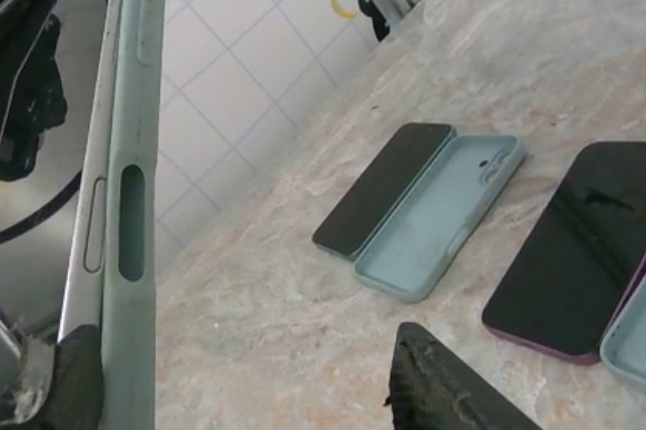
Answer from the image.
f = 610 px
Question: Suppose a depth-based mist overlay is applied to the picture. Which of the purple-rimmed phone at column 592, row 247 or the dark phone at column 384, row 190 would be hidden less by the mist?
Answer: the purple-rimmed phone

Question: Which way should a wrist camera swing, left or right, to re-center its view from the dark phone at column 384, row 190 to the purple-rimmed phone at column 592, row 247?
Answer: right

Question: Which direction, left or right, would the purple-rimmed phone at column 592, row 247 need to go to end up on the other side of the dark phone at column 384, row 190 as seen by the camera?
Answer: left

